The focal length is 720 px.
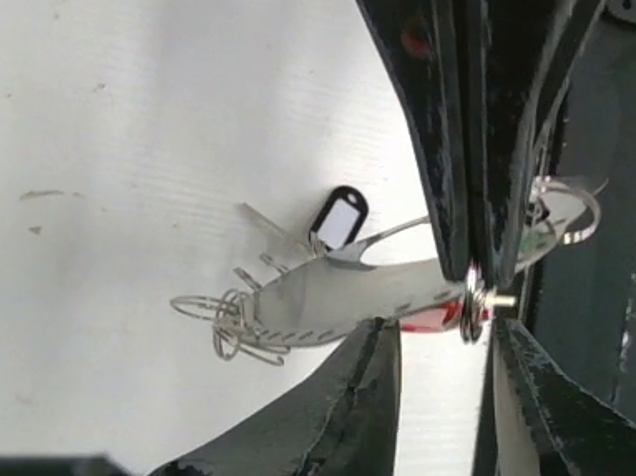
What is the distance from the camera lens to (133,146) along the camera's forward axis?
36.3cm

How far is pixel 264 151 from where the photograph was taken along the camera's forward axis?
0.374 metres

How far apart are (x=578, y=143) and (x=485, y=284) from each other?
30.4 centimetres

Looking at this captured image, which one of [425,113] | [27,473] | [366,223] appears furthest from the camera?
[366,223]

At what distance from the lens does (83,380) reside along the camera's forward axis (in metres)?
0.361

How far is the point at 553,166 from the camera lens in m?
0.410

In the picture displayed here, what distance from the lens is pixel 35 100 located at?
35.5 centimetres

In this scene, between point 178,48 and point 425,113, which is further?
point 178,48

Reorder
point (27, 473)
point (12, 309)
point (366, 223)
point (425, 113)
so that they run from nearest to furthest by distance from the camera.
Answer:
point (27, 473) < point (425, 113) < point (12, 309) < point (366, 223)

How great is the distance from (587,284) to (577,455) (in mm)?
360

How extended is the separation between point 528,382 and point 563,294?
1.075ft

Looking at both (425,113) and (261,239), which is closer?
(425,113)

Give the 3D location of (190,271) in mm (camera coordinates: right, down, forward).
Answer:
(-60, 16, 369)

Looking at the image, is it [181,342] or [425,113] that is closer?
[425,113]

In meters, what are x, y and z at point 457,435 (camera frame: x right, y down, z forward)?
(0.078, 0.111, 0.397)

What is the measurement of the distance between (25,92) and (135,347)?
127 millimetres

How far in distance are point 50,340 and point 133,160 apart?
0.301 ft

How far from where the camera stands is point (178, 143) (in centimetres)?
36.6

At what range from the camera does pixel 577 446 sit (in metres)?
0.077

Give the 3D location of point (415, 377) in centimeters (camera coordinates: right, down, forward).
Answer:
(5.4, 7.6, 39.1)

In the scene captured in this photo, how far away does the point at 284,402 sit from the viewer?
0.330 ft

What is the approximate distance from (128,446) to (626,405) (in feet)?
0.925

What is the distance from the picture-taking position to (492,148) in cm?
11.6
